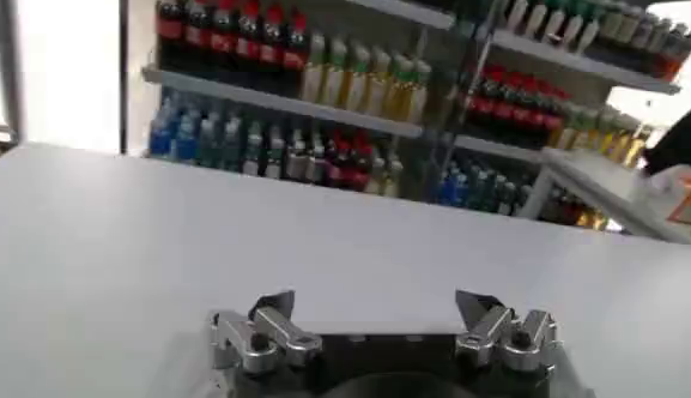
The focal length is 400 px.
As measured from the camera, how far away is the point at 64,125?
1825 mm

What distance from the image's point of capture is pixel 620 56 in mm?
1432

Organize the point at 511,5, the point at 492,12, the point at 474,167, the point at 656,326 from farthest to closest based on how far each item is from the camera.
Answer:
the point at 474,167 → the point at 511,5 → the point at 492,12 → the point at 656,326

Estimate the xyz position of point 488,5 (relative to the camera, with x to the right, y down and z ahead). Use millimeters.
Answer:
(399, -541, 1096)

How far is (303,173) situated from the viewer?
137.7 cm

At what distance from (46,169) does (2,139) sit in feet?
5.967

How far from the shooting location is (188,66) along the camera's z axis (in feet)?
3.917

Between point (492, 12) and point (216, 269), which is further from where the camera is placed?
point (492, 12)

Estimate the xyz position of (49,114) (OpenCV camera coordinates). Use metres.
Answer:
(-1.329, -0.379, 1.794)

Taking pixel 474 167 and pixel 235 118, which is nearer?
pixel 235 118

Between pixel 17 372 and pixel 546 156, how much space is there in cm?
136.5

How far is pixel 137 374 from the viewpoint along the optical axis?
259 millimetres

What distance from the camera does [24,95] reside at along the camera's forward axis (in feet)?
5.714

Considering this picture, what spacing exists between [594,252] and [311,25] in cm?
125.6

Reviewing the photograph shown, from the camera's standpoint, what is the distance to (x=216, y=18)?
1142 mm

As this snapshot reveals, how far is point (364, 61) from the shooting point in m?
1.263

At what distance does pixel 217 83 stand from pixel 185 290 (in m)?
0.978

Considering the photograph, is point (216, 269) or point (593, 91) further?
point (593, 91)

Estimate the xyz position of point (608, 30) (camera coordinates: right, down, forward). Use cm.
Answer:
(92.5, -59.1, 136.0)

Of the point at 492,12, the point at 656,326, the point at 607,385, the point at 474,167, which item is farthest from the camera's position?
the point at 474,167

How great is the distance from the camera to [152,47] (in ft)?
3.945

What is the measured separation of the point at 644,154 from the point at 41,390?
1.721 metres

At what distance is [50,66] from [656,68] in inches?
96.84
